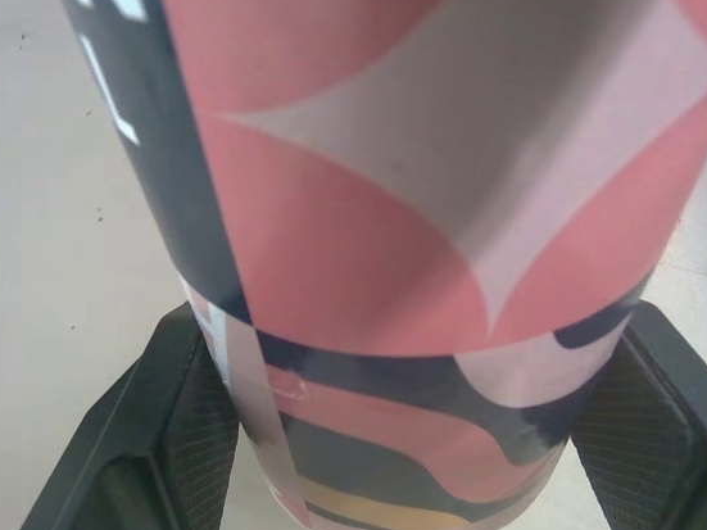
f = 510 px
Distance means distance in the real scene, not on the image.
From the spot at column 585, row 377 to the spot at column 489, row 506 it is 26 millimetres.
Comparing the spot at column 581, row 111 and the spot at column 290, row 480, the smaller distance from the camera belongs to the spot at column 581, row 111.
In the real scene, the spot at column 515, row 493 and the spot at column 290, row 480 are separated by 34 millimetres, point to point.
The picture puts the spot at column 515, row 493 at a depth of 74 millimetres.
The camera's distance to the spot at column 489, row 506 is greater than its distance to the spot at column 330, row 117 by 31 millimetres.
